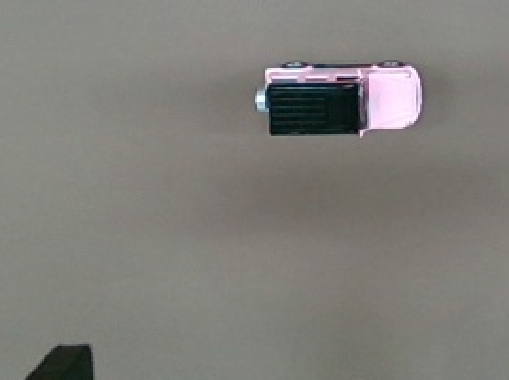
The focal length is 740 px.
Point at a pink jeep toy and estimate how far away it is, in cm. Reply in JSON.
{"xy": [307, 99], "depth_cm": 56.9}
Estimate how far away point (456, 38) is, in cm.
60.5
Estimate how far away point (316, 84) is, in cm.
56.9
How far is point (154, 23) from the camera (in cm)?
60.5
